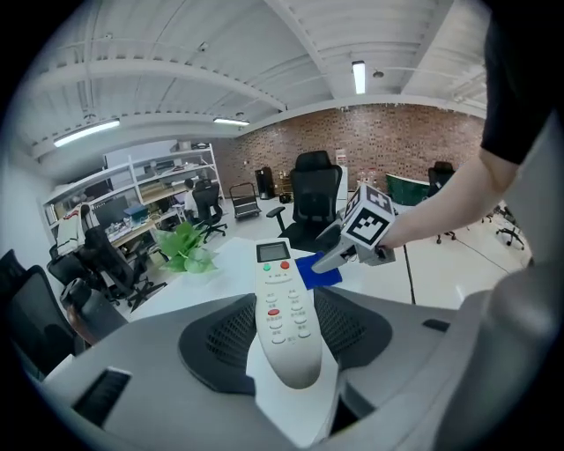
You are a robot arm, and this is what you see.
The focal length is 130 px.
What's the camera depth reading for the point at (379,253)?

0.8 ft

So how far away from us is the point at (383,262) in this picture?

0.8 ft

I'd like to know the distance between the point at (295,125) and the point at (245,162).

7.4 ft

